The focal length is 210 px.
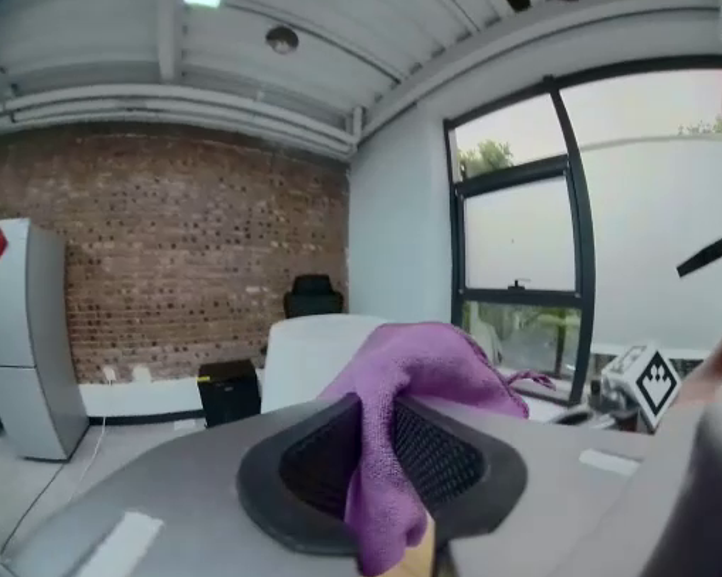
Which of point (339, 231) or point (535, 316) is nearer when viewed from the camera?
point (535, 316)

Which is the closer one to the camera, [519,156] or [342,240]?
[519,156]

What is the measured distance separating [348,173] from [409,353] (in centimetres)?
259.8

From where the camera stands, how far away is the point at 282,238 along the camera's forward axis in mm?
1921

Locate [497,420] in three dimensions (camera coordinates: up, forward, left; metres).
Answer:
(-0.050, 0.065, -0.051)

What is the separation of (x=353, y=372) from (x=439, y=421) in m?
0.06

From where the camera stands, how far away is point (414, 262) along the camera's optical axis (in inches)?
62.74

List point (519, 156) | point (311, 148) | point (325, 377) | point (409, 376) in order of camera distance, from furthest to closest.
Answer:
point (311, 148) → point (519, 156) → point (325, 377) → point (409, 376)

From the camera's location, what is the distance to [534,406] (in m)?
0.99

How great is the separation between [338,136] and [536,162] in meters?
1.66

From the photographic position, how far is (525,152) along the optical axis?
1097 mm

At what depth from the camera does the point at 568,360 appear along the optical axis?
0.98 meters

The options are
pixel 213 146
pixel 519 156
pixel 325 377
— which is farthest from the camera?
pixel 213 146

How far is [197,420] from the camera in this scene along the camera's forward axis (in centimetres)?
137.9

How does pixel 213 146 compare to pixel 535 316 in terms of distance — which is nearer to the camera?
pixel 535 316

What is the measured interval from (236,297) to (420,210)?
166.2 cm

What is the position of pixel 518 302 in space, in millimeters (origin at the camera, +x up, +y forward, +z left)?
(-95, 1214, -1042)

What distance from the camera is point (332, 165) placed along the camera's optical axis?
219.0 centimetres

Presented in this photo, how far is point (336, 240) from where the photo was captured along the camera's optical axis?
2.25m

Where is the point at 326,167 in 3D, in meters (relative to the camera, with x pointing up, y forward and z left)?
(1.320, 2.156, 0.383)

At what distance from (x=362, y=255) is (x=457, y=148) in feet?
4.40

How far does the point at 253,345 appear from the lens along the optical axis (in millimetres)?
1776

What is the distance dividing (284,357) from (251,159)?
7.162ft
